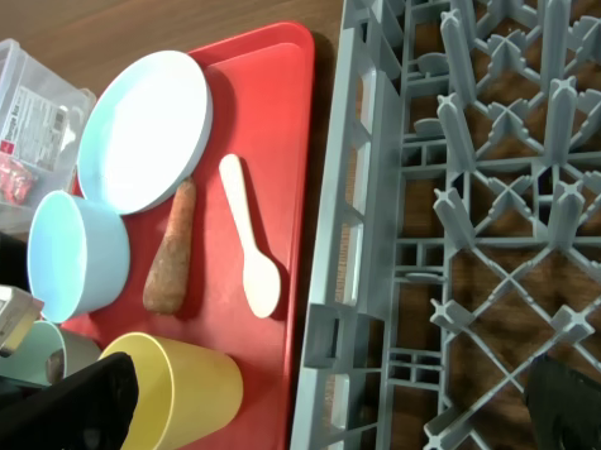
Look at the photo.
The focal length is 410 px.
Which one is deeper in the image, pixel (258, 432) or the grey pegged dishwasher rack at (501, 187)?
pixel (258, 432)
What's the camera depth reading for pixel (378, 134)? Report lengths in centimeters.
about 26.1 cm
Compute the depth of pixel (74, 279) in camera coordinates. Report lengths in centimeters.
about 40.2 cm
